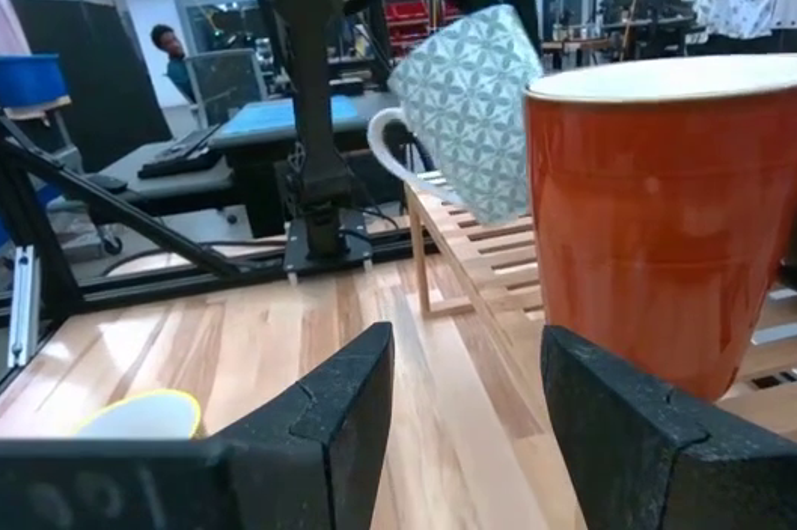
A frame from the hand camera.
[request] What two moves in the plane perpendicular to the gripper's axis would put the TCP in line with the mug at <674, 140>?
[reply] Right 6.2 centimeters and up 3.9 centimeters.
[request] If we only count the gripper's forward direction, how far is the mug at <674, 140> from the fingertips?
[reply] 5.0 centimeters.
